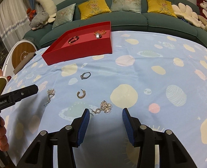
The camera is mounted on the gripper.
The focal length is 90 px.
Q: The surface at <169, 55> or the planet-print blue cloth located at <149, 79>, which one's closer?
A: The planet-print blue cloth located at <149, 79> is nearer the lens.
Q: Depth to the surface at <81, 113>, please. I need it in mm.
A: Depth: 144 mm.
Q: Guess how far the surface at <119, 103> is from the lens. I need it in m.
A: Estimated at 0.142 m.
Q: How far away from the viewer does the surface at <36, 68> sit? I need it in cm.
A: About 30.8 cm.
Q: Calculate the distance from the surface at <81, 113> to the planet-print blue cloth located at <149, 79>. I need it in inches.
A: Looks like 5.6 in.
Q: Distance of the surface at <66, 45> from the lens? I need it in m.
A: I'd say 0.370 m.
